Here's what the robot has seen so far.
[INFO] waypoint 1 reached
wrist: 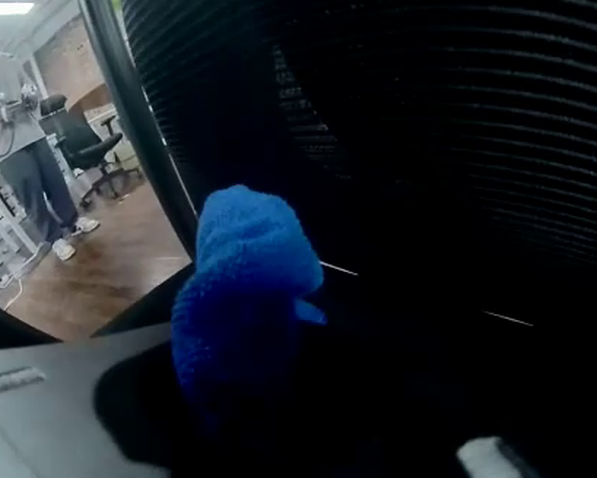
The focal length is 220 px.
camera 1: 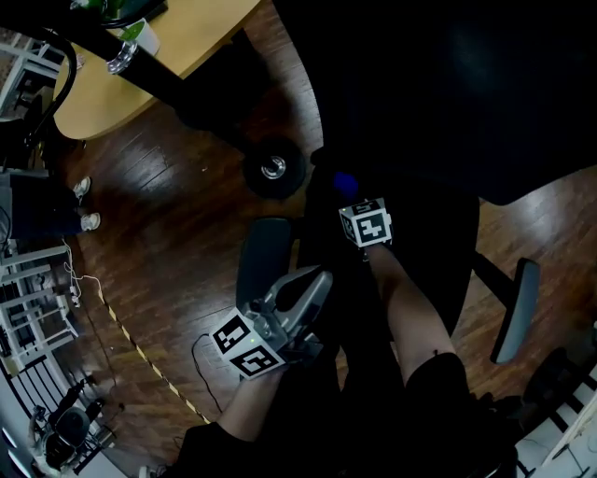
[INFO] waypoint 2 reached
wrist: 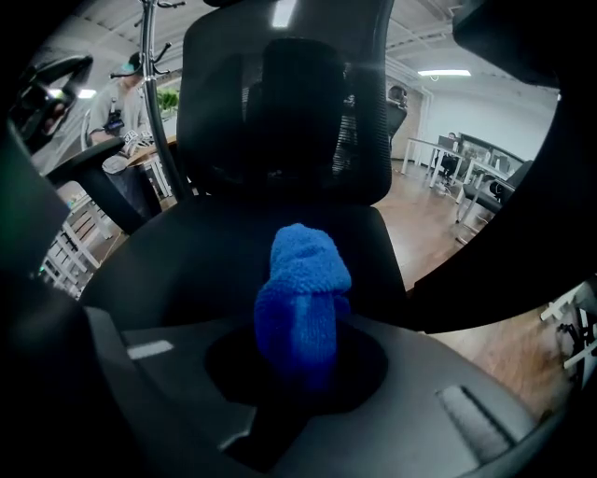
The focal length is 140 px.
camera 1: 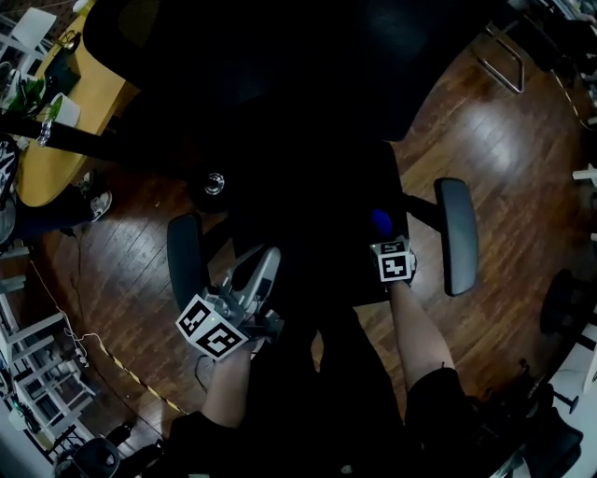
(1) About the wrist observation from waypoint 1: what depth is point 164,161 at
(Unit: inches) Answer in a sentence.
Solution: Its depth is about 11.2 inches.
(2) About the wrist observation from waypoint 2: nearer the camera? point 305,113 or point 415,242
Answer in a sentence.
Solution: That's point 305,113.
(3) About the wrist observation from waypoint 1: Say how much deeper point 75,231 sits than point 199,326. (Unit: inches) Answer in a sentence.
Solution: Point 75,231 sits 40.0 inches further back.
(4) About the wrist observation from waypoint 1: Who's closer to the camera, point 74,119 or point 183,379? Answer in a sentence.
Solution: Pretty sure it's point 183,379.
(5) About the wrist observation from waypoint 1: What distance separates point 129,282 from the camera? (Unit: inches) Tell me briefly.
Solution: Around 31.5 inches.
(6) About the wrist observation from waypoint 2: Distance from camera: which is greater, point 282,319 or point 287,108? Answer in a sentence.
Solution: I think point 287,108.
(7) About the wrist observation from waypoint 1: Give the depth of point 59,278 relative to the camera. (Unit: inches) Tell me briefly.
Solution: Looks like 31.8 inches.
